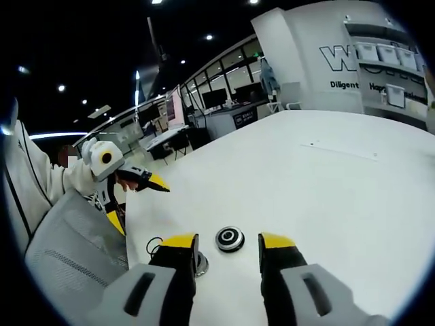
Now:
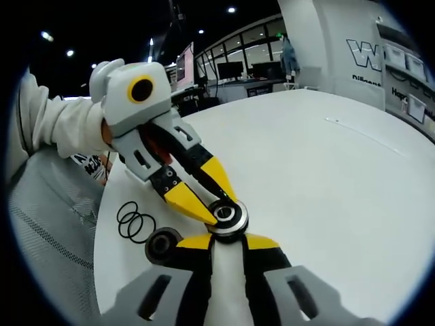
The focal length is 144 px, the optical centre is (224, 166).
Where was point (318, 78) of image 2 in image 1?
[298, 92]
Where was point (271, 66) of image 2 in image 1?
[253, 88]
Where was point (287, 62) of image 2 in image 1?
[267, 82]
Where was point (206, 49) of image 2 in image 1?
[190, 79]
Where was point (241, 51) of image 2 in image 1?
[223, 76]
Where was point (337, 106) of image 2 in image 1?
[314, 125]
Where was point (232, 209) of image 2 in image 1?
[232, 232]
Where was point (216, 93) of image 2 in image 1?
[205, 123]
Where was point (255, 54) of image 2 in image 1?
[236, 77]
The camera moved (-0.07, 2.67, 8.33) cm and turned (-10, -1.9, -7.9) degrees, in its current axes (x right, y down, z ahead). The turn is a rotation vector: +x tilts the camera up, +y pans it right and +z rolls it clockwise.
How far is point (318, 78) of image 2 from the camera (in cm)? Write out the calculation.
Same point in image 1: (298, 92)
Lens distortion: too large to triangulate
Estimated depth ≈ 148.0 cm
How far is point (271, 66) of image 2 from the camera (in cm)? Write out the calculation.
Same point in image 1: (253, 88)
Lens distortion: too large to triangulate
Estimated depth ≈ 235.7 cm
